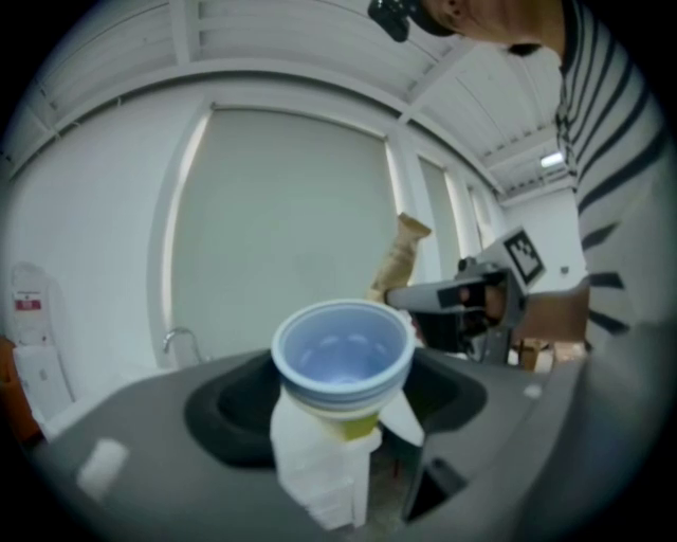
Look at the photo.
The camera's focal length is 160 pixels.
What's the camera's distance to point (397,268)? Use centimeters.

Around 17.6 cm.

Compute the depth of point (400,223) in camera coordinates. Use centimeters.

Approximately 18.2 cm.

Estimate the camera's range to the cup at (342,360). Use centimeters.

9.4 cm from the camera.

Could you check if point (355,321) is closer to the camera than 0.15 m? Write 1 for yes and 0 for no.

1

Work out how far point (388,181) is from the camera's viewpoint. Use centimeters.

Somewhere near 125.6 cm.

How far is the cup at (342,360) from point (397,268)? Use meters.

Approximately 0.120 m.

